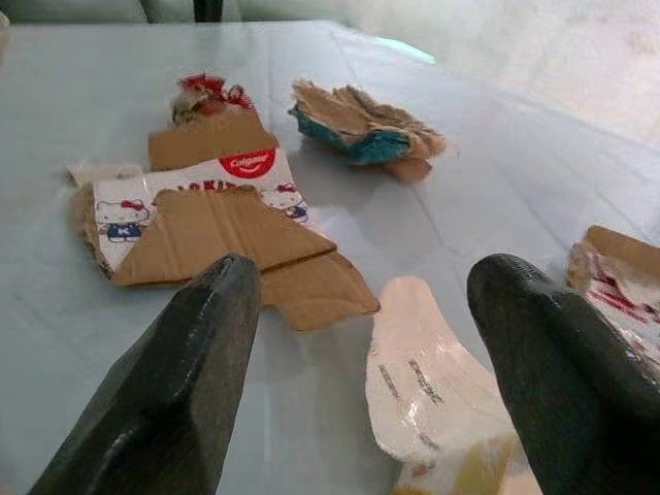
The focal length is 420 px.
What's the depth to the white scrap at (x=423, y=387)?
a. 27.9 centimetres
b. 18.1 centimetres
b. 18.1 centimetres
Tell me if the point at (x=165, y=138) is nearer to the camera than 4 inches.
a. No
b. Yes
a. No
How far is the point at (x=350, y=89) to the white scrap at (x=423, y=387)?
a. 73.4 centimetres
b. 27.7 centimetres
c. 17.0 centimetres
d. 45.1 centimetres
b. 27.7 centimetres
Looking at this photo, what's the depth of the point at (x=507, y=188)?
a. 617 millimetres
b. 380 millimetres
b. 380 millimetres
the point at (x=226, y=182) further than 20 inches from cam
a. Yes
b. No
b. No
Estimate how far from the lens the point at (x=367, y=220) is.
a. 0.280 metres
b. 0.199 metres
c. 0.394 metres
a. 0.280 metres
